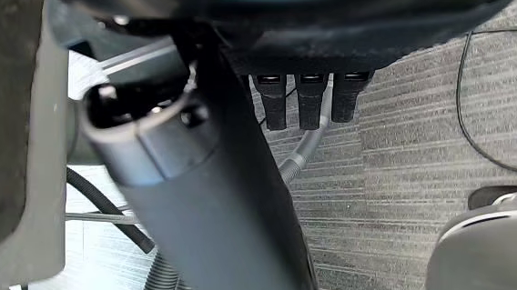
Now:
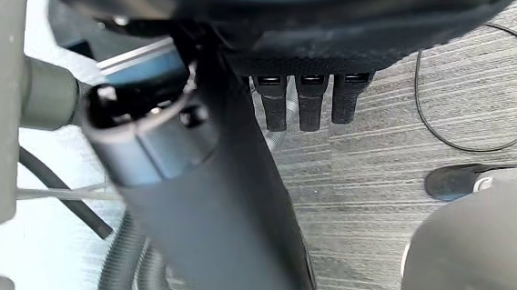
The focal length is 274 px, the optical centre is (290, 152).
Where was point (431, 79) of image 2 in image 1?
[475, 91]
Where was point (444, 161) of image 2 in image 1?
[490, 180]
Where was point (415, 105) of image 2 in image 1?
[457, 118]
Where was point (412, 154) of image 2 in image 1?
[454, 171]
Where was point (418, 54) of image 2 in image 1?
[460, 63]
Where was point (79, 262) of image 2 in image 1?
[125, 262]
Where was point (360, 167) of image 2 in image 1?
[396, 183]
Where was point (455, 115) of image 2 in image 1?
[502, 131]
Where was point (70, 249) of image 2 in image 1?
[117, 250]
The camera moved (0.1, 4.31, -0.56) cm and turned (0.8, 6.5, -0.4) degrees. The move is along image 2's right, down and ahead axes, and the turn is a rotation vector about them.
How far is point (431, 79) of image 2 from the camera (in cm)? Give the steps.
Same point in image 1: (475, 91)
Lens distortion: small
Without the rotation = (475, 91) rotated by (-0.8, -6.5, 0.4) degrees = (433, 100)
Shift in y = 100 − 79 = 21 px
Pixels from centre = 100 − 152 = -52 px
Depth = (focal length × move down − pixels from centre × move ahead) ÷ shift = (274 × 4.31 − (-52) × (-0.56)) ÷ 21 = (1180.94 − 29.12) ÷ 21 = 1151.82 ÷ 21 = 54.8 cm
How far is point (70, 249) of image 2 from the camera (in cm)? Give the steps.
Same point in image 1: (117, 250)
Lens distortion: small
Without the rotation = (117, 250) rotated by (-0.8, -6.5, 0.4) degrees = (68, 261)
Shift in y = 261 − 249 = 12 px
Pixels from centre = 261 − 152 = 109 px
Depth = (focal length × move down − pixels from centre × move ahead) ÷ shift = (274 × 4.31 − 109 × (-0.56)) ÷ 12 = (1180.94 − (-61.04)) ÷ 12 = 1241.98 ÷ 12 = 103.5 cm
